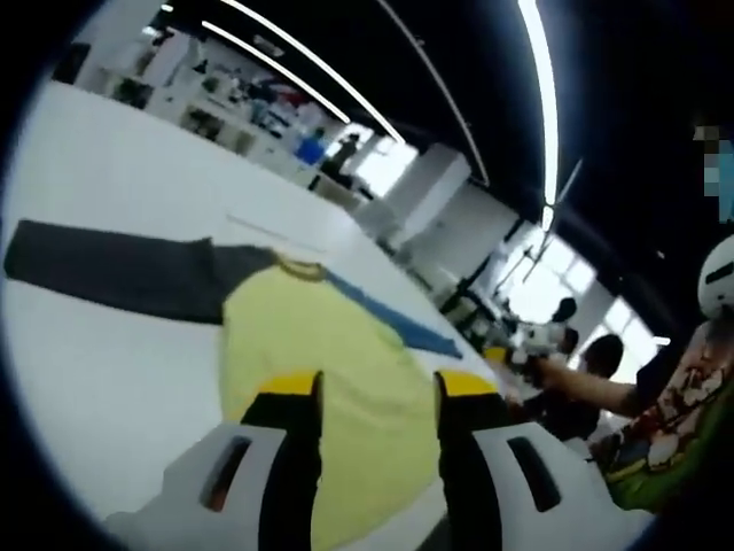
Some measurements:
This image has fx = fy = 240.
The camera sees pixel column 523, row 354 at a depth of 0.43 metres.
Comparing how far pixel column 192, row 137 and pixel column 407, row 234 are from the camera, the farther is pixel column 407, row 234.
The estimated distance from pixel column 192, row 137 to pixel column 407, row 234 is 4.17 metres.
